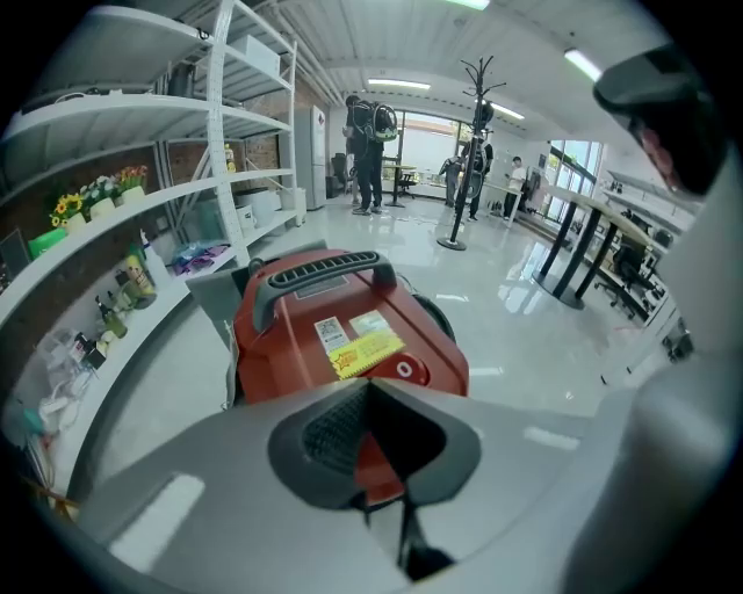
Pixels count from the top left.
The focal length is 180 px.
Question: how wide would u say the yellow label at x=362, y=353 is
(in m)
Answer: 0.022

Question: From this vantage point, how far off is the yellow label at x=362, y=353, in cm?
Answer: 12.6

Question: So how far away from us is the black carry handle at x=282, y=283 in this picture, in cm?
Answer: 11.8

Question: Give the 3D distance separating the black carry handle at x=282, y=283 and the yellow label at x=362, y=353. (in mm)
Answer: 77

